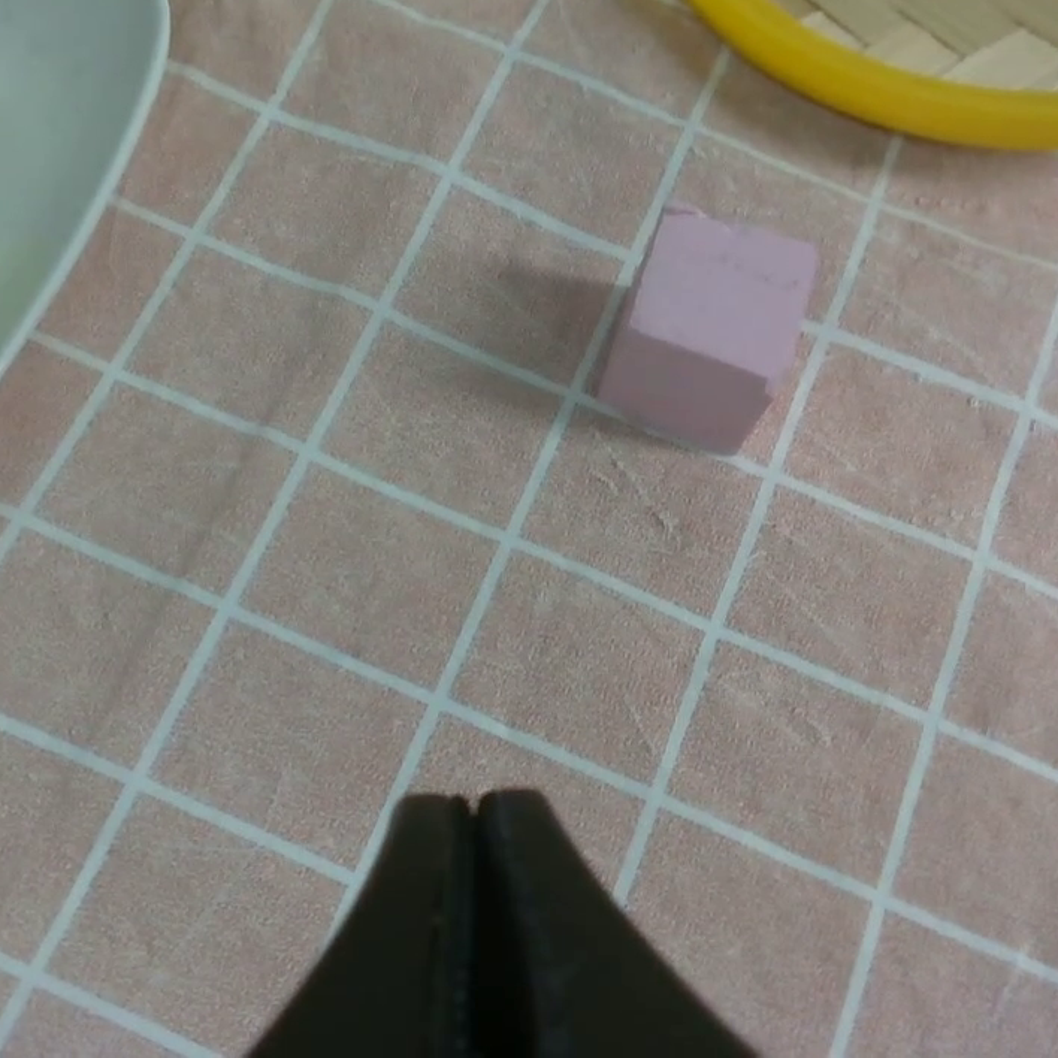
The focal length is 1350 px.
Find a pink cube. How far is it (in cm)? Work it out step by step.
Pixel: (704, 342)
Edges: (672, 436), (747, 227)
Span in the image = √((747 - 672)² + (436 - 227)²) = 222 px
Actual span ≈ 4.7 cm
Distance from the camera = focal length × actual span / span in the image = 1350 × 4.7 / 222 = 28.6 cm
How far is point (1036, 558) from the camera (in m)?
0.30
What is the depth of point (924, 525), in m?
0.30
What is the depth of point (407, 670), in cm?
28.2
